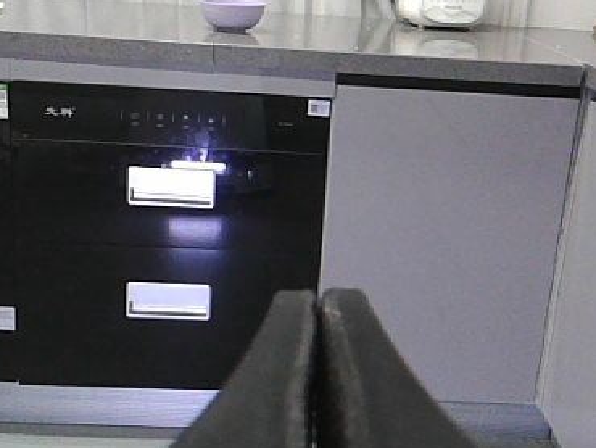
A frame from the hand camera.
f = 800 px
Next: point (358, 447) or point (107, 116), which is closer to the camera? point (358, 447)
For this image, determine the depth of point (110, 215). ~1.56 meters
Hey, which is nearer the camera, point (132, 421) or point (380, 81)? point (380, 81)
